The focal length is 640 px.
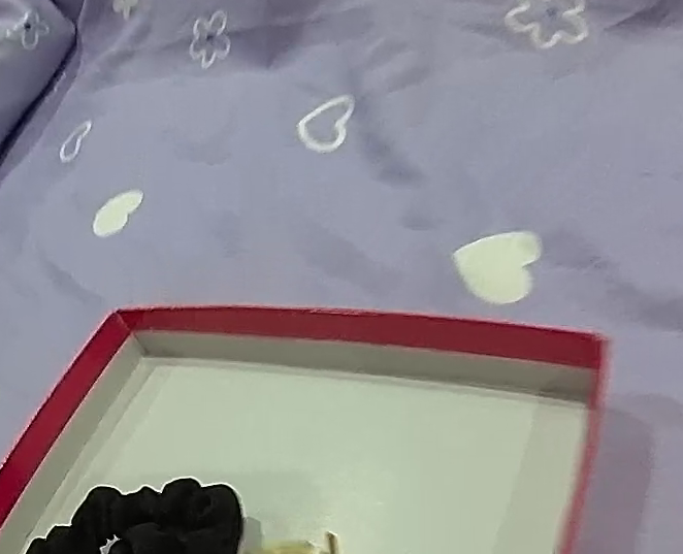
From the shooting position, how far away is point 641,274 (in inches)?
8.98

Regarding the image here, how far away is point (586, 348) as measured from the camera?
0.188 metres

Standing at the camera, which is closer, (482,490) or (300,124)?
(482,490)

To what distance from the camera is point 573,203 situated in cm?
26.3

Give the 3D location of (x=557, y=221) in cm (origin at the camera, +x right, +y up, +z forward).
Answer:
(9.2, 2.7, 26.2)

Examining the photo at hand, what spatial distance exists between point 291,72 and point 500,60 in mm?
137

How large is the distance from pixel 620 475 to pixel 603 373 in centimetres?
3.3

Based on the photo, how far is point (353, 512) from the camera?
192 millimetres

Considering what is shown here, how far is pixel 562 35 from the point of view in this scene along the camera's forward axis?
0.309 m

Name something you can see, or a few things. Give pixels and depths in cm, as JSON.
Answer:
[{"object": "red tray", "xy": [358, 323], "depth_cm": 22.8}, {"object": "purple bedsheet", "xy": [493, 58], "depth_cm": 32.0}]

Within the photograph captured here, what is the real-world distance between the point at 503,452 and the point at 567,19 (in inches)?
9.48

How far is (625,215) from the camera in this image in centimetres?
24.7

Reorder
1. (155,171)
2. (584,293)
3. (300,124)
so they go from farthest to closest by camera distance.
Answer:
(155,171) → (300,124) → (584,293)

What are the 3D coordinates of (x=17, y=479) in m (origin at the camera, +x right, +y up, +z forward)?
(-0.134, -0.077, 0.226)

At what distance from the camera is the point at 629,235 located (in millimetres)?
240

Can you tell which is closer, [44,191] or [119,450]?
[119,450]

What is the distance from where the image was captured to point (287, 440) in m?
0.224

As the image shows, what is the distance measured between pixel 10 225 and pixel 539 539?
0.441 m
